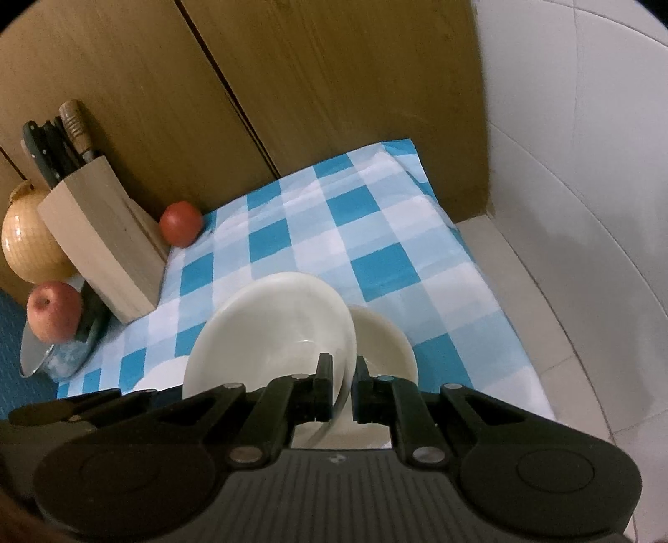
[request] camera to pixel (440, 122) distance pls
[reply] ~44.0 centimeters.
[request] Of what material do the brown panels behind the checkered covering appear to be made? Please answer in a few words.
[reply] Wood or wood veneer
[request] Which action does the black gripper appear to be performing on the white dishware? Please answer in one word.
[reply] Grasping
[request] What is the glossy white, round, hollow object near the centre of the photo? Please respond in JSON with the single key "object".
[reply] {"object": "bowl"}
